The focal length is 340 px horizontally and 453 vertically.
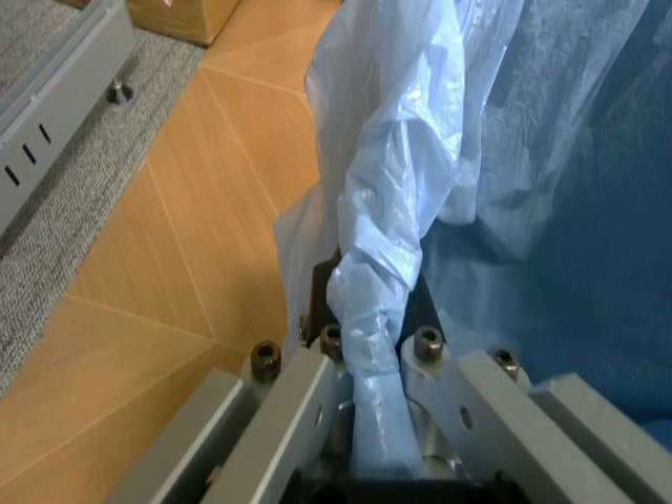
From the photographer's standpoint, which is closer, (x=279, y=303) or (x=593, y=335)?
(x=593, y=335)

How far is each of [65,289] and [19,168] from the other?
12.4 cm

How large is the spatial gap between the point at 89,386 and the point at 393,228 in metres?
0.427

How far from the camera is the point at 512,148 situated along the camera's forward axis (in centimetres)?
19.1

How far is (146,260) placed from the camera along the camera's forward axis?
1.507 ft

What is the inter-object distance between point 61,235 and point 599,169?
590mm

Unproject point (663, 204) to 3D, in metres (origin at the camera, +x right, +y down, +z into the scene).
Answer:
(0.164, -0.019, 0.168)

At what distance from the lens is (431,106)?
10.5 cm

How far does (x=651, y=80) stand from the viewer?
0.156 meters

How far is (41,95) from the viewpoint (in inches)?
17.25

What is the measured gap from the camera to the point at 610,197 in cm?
18.3

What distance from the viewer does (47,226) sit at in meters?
0.463

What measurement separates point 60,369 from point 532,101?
0.499 meters

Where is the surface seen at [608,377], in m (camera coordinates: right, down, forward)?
(0.160, 0.054, 0.196)

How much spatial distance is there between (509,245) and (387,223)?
152mm

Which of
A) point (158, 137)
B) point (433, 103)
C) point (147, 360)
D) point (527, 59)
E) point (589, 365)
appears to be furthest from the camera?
point (158, 137)

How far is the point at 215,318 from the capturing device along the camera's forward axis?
435 millimetres

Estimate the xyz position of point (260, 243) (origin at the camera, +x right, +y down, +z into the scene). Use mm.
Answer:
(-106, -12, 492)

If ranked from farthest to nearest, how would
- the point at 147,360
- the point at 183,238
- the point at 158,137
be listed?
the point at 158,137 > the point at 183,238 > the point at 147,360

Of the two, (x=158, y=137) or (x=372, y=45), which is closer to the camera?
(x=372, y=45)

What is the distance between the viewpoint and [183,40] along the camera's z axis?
66.9 centimetres

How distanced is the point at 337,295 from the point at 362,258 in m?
0.011
